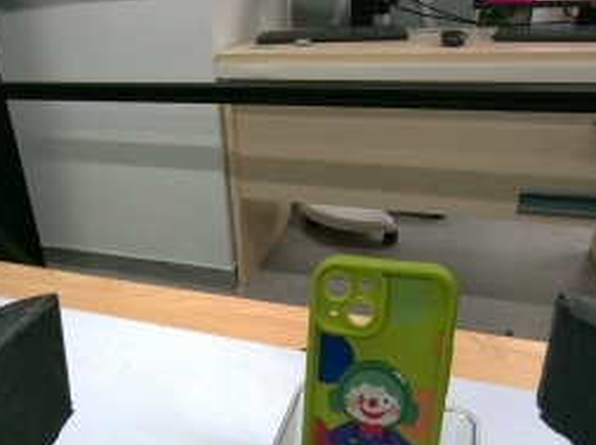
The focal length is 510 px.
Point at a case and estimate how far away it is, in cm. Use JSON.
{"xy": [373, 441], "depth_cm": 28.4}
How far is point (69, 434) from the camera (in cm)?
37.3
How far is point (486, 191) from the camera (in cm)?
134.3
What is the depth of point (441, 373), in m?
0.263
